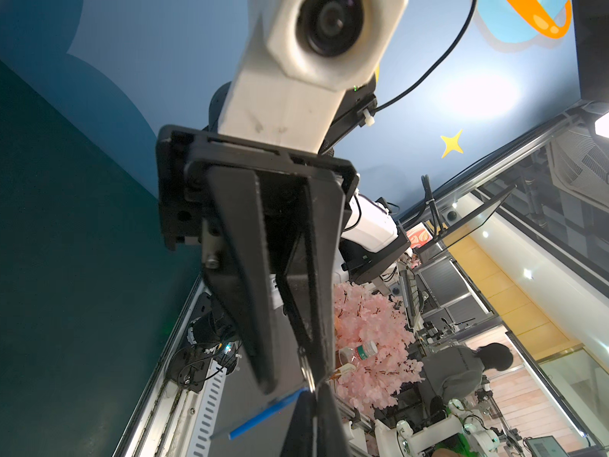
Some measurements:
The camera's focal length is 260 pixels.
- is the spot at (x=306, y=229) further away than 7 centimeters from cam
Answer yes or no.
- yes
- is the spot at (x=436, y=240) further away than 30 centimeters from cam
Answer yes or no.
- yes
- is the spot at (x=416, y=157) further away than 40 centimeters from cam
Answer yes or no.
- yes
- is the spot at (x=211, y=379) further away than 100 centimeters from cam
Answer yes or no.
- no
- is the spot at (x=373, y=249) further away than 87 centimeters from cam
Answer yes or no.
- no
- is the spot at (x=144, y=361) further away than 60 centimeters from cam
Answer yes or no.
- no
